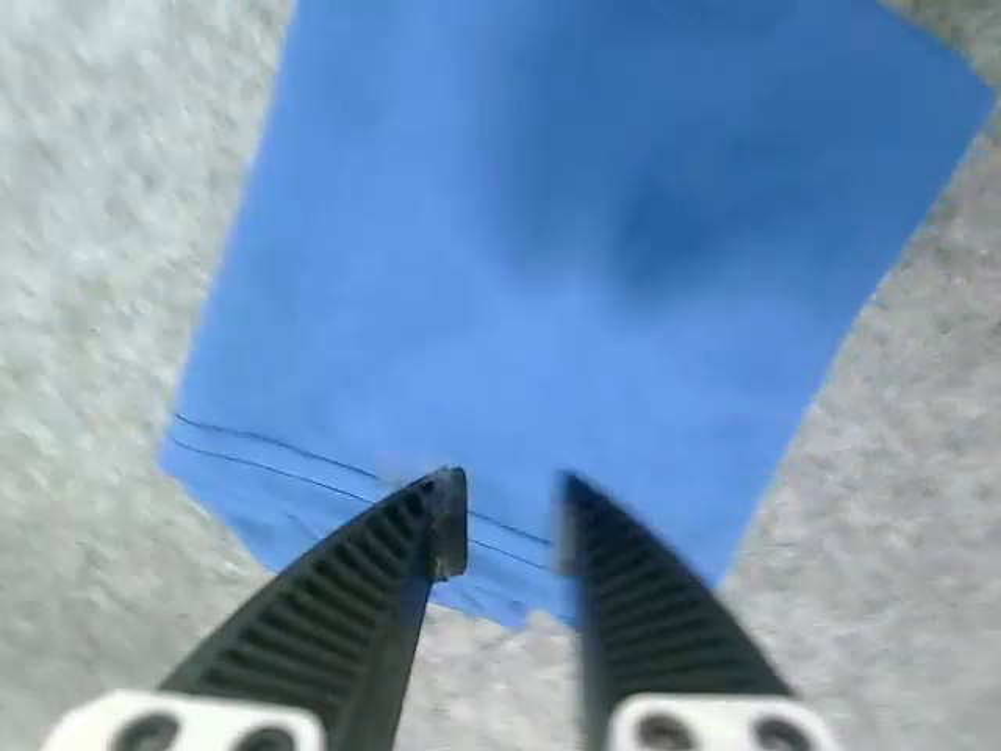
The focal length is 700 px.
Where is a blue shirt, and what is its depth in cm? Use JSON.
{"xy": [595, 266], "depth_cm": 18.1}
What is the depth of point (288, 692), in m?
0.080
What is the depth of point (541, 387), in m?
0.193
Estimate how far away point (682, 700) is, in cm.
7.8
